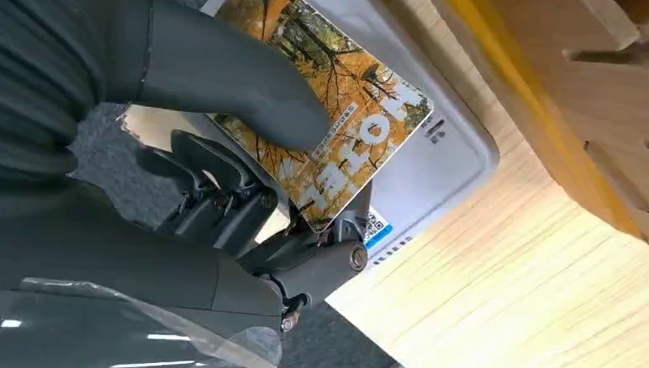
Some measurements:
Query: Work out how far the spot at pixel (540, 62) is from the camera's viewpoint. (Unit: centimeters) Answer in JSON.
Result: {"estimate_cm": 8.4}
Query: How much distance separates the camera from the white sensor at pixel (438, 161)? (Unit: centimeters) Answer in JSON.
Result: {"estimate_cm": 14.2}
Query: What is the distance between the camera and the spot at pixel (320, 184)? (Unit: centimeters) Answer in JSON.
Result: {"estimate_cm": 12.7}
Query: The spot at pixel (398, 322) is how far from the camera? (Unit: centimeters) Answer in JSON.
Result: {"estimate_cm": 19.6}
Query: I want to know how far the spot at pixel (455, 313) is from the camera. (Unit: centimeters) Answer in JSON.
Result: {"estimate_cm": 19.2}
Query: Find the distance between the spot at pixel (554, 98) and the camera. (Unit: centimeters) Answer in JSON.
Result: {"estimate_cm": 9.1}
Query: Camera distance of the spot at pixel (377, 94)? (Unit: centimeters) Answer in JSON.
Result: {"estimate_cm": 11.6}
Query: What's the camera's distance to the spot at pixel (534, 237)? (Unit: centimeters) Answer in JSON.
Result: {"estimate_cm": 17.3}
